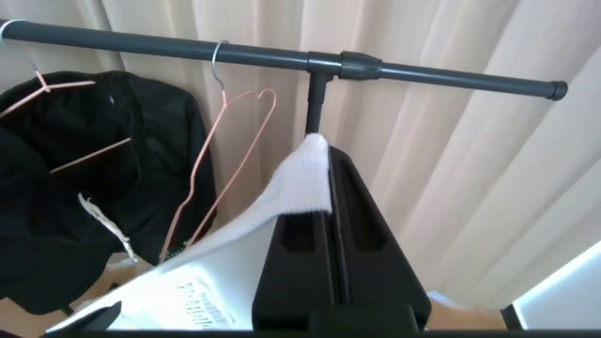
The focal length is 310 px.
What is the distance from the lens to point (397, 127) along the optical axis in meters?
0.77

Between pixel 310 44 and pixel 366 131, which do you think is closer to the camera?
pixel 310 44

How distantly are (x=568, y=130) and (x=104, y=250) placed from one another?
1.09 m

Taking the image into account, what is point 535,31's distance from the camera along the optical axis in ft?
1.91

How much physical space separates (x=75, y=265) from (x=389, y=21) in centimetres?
79.4

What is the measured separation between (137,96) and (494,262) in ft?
4.27

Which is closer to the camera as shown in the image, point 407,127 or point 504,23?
point 504,23

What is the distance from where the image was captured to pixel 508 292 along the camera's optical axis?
1.31 meters

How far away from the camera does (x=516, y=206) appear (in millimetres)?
931

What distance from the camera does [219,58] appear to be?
38.4cm

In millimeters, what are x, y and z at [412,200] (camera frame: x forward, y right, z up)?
(950, 356, -92)

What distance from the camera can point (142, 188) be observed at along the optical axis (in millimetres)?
610

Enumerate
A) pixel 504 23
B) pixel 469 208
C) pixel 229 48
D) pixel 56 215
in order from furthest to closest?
pixel 469 208 > pixel 504 23 > pixel 56 215 > pixel 229 48

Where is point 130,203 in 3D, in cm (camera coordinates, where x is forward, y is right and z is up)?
(60.9, -33.5, -6.5)

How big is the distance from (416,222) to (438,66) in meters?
0.55

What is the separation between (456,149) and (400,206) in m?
0.27

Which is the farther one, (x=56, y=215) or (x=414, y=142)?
(x=414, y=142)

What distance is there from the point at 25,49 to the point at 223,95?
453 mm

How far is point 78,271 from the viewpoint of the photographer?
2.035ft

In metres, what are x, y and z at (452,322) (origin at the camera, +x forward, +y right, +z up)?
(1.396, 0.709, -0.697)

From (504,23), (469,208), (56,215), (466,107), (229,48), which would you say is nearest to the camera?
(229,48)

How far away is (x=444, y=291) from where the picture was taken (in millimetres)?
1383

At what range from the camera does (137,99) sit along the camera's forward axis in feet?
1.78
